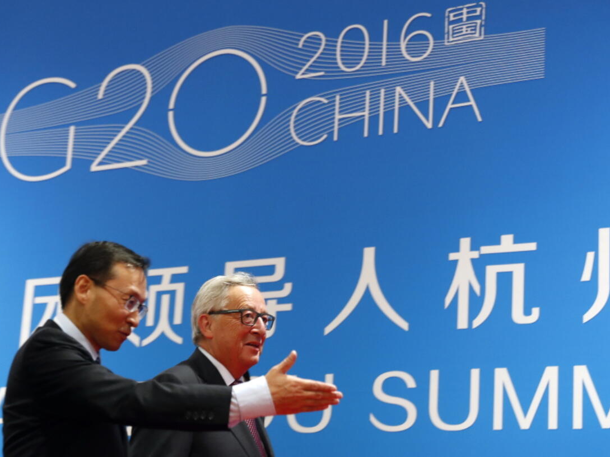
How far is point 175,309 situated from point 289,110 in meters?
0.92

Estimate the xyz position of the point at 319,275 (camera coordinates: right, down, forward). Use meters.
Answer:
(0.06, 0.18, 3.97)

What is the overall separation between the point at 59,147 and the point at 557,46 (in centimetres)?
223

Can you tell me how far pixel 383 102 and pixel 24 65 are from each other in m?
1.85

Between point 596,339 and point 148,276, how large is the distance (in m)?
1.81

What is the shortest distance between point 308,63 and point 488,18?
0.75 m

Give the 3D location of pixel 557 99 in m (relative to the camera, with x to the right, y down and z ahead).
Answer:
(0.89, -0.46, 3.72)

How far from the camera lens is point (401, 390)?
369 centimetres

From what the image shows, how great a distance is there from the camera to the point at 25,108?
484 centimetres

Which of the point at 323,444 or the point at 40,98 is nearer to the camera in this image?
the point at 323,444

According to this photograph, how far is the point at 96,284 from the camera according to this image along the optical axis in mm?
2296

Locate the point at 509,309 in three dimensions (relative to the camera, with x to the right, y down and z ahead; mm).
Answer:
(693, 275, 3567)

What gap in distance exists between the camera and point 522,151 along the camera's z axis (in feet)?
12.2

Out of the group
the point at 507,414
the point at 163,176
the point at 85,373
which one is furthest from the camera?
the point at 163,176

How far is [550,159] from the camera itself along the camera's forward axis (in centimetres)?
366

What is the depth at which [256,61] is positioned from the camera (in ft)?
14.4

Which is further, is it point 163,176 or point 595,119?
point 163,176

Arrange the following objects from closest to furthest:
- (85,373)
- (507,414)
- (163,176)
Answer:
1. (85,373)
2. (507,414)
3. (163,176)

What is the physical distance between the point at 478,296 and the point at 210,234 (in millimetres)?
1177

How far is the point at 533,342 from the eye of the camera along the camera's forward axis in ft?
11.5

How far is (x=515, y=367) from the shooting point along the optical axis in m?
3.50

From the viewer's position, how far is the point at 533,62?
3791mm

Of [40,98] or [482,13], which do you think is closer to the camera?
[482,13]
